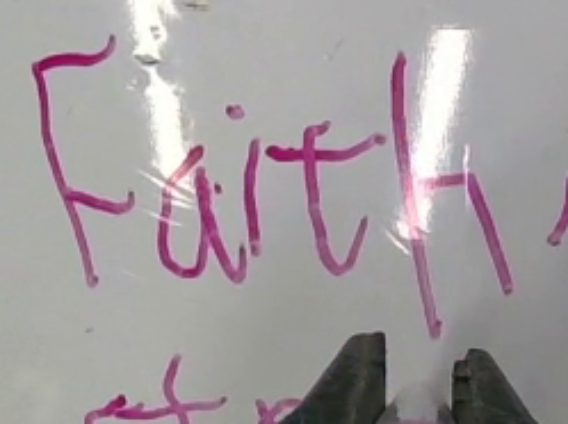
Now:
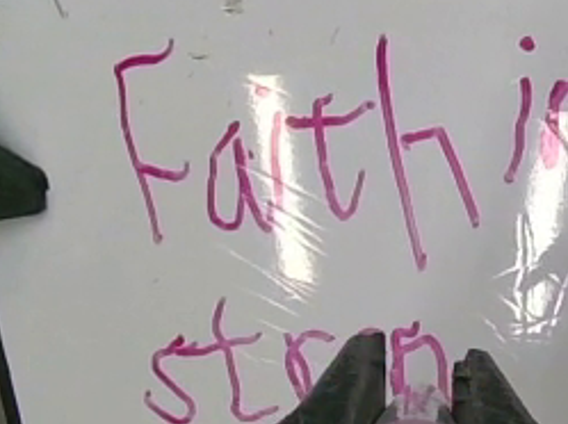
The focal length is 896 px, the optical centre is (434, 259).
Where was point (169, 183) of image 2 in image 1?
[108, 216]
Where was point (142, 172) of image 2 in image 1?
[71, 199]
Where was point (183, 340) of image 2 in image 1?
[125, 401]
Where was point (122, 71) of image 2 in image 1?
[43, 72]
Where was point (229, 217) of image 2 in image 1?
[187, 262]
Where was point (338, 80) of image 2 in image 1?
[338, 106]
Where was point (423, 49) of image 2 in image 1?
[453, 75]
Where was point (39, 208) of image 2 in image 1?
out of view
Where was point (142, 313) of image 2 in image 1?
[71, 367]
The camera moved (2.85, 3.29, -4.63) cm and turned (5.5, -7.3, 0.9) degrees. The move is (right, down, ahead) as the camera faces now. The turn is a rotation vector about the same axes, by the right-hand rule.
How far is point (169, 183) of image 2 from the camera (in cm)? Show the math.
Same point in image 1: (108, 216)
Lens distortion: small
Without the rotation = (108, 216) rotated by (-5.5, 7.3, -0.9) degrees = (232, 306)
Shift in y = 306 − 183 = 123 px
Pixels from centre = 306 − 259 = 47 px
Depth = (focal length × move down − pixels from centre × move ahead) ÷ shift = (896 × 3.29 − 47 × (-4.63)) ÷ 123 = (2947.84 − (-217.61)) ÷ 123 = 3165.45 ÷ 123 = 25.7 cm
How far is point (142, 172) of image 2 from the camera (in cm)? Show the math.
Same point in image 1: (71, 199)
Lens distortion: small
Without the rotation = (71, 199) rotated by (-5.5, 7.3, -0.9) degrees = (198, 291)
Shift in y = 291 − 172 = 119 px
Pixels from centre = 291 − 259 = 32 px
Depth = (focal length × move down − pixels from centre × move ahead) ÷ shift = (896 × 3.29 − 32 × (-4.63)) ÷ 119 = (2947.84 − (-148.16)) ÷ 119 = 3096 ÷ 119 = 26.0 cm
